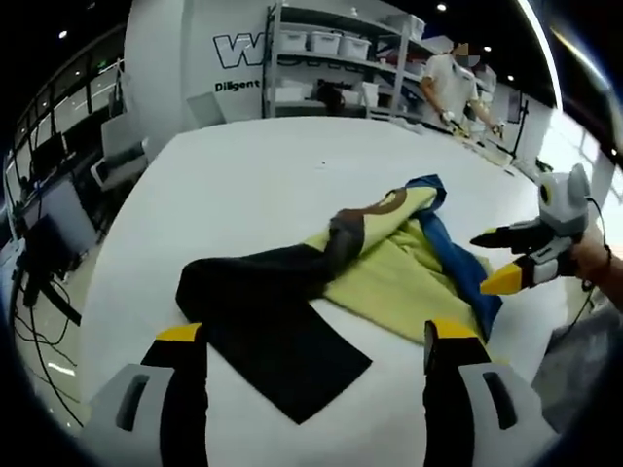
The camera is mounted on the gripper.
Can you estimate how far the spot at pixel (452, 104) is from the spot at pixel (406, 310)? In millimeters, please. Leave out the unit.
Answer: 1624
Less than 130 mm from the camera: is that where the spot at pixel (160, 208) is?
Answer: No
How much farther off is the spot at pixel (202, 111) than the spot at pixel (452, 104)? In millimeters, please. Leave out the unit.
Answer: 322
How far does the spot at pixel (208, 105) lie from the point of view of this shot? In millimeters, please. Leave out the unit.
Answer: 1444
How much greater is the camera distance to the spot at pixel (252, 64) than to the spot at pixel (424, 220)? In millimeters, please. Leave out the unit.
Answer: 1461
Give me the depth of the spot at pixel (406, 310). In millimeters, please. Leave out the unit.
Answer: 199
